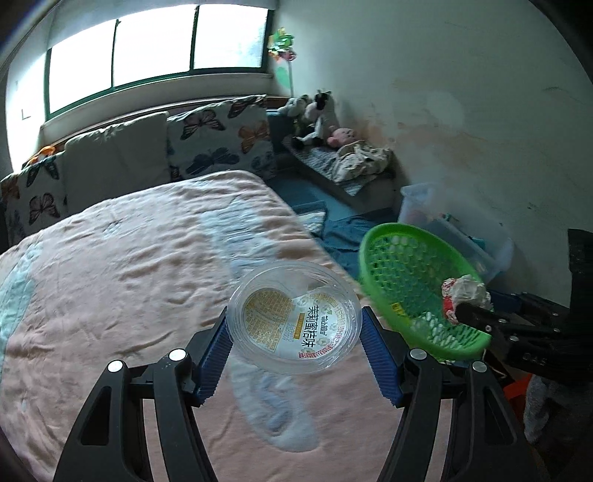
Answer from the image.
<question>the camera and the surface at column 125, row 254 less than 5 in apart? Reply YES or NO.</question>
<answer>NO</answer>
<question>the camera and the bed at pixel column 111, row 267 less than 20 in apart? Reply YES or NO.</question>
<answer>YES</answer>
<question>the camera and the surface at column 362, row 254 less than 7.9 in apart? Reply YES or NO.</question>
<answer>NO</answer>
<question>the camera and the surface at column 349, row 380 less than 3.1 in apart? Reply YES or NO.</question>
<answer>NO</answer>
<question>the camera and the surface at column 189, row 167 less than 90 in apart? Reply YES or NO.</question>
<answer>YES</answer>
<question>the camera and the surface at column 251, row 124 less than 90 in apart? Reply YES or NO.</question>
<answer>YES</answer>
